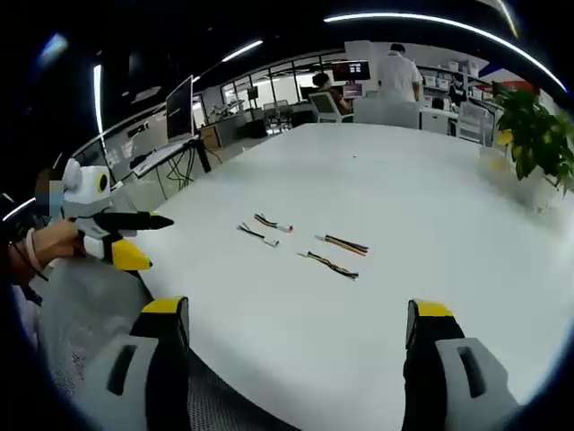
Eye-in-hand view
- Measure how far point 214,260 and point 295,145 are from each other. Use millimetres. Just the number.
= 584
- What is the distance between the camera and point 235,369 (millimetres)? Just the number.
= 144
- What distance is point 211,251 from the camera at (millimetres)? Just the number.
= 300
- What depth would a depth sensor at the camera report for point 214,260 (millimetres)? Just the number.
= 282
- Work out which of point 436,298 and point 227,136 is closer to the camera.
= point 436,298
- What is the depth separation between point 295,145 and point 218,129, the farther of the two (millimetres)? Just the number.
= 3221
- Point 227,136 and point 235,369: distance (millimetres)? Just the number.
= 4869
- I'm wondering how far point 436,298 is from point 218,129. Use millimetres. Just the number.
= 4816
